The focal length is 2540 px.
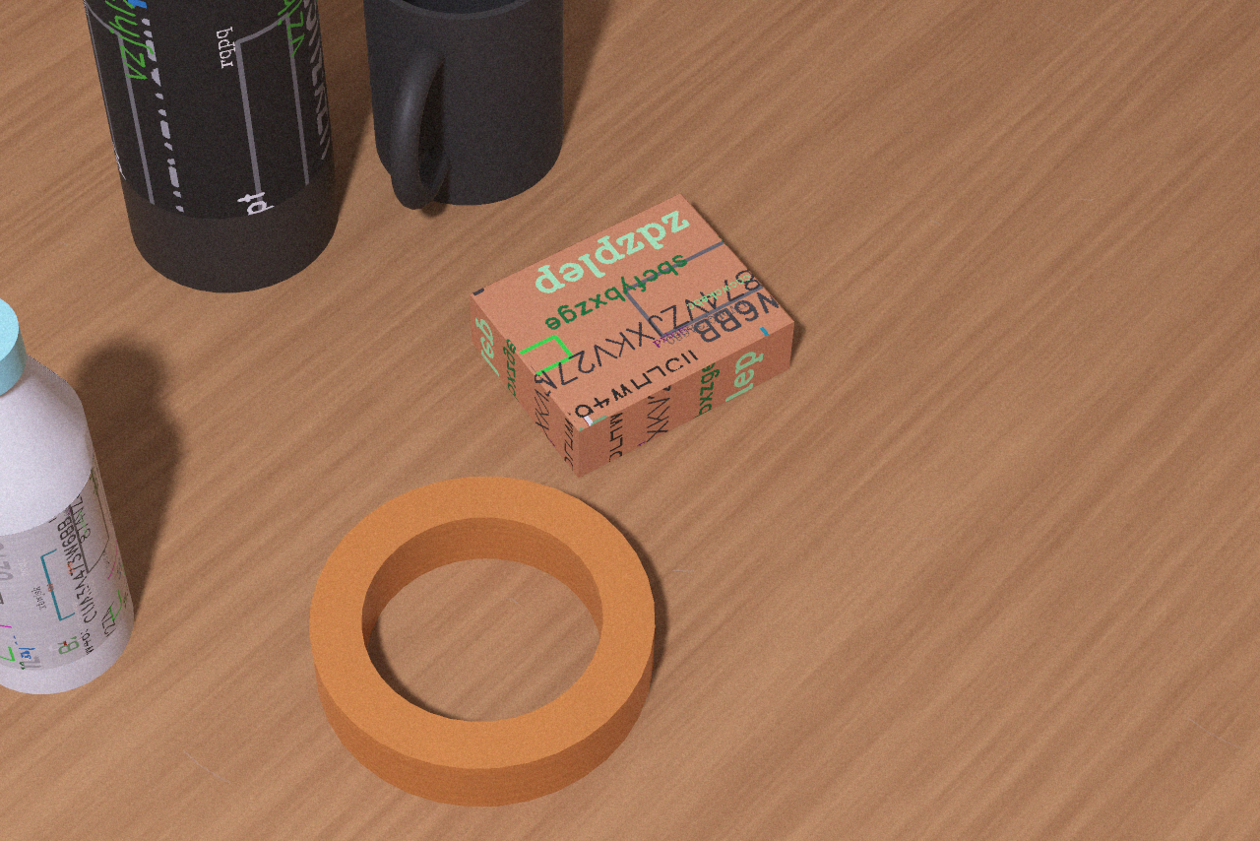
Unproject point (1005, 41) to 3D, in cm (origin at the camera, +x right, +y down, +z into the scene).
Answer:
(14.7, -14.8, 99.2)

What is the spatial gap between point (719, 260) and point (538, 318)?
0.222ft

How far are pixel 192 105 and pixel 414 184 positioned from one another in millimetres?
86

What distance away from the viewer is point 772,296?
0.876 m

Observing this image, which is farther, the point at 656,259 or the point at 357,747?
the point at 656,259

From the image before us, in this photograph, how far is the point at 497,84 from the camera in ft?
2.913

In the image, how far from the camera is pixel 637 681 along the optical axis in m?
0.787

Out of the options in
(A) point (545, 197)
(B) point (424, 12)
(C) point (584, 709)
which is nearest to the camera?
(C) point (584, 709)

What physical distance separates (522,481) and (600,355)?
5.6cm

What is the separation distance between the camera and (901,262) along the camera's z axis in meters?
0.923

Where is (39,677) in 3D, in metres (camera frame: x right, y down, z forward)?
(-0.186, 0.081, 0.799)

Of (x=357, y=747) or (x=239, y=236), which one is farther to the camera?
(x=239, y=236)

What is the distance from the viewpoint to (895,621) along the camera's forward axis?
2.724ft

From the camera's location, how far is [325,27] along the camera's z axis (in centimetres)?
98.9

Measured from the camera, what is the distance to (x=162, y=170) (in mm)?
860

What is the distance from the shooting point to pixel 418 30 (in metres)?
0.867

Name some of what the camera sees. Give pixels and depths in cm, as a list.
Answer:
- mug [466,96]: 88.9 cm

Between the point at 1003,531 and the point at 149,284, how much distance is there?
315mm
